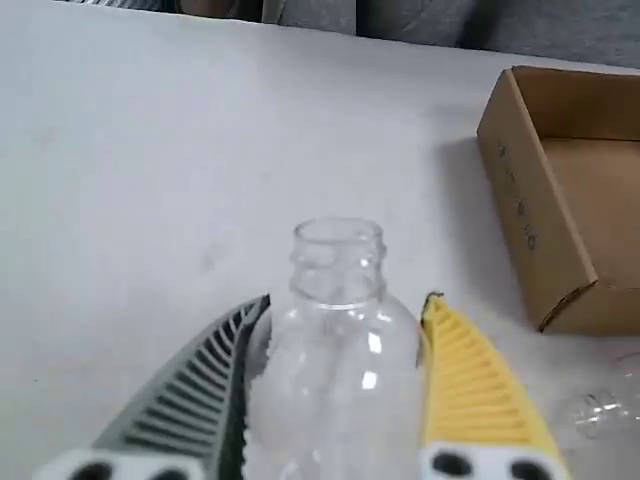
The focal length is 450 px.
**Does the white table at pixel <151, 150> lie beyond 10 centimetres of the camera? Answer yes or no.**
Yes

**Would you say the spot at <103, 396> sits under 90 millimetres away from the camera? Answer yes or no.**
No

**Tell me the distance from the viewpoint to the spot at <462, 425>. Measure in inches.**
Roughly 3.3 inches

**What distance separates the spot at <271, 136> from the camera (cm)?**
Roughly 34.6 centimetres

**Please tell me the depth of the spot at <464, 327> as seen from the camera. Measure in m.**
Roughly 0.112 metres

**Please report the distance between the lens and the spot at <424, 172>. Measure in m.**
Roughly 0.326 metres

